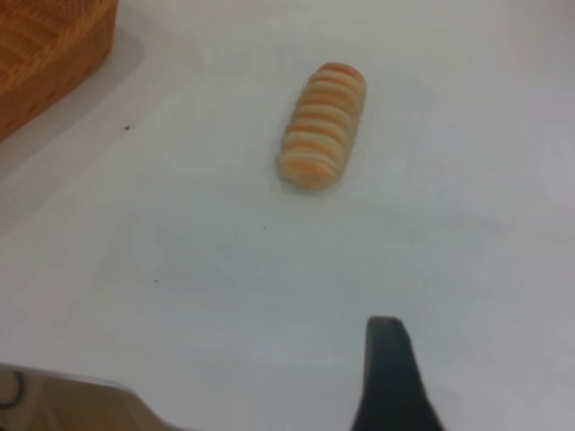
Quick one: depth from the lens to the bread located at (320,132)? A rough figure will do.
19 inches.
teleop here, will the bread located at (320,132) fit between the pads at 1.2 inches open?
No.
